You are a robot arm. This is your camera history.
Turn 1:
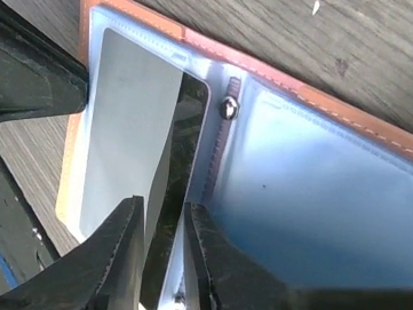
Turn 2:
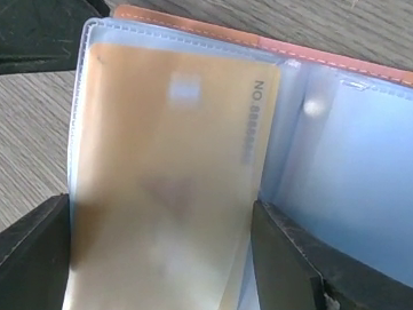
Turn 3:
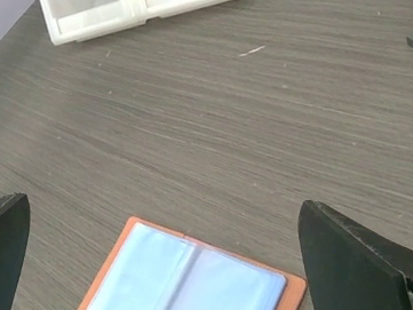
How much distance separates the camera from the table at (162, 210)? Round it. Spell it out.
forty-one centimetres
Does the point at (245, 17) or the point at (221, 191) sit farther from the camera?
the point at (245, 17)
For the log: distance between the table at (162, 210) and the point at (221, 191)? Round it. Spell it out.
five centimetres
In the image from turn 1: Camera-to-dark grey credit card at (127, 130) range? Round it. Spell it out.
seventeen centimetres
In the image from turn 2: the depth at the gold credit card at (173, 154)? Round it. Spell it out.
fourteen centimetres
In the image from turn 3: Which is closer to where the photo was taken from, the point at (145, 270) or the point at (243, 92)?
the point at (145, 270)
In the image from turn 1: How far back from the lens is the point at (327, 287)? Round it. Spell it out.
twelve centimetres
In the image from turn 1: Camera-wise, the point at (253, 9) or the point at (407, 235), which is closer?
the point at (407, 235)
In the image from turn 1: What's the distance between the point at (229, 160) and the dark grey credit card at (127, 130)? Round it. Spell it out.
four centimetres
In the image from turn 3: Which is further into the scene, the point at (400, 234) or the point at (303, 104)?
the point at (303, 104)
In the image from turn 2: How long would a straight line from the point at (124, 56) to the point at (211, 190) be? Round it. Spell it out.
four centimetres
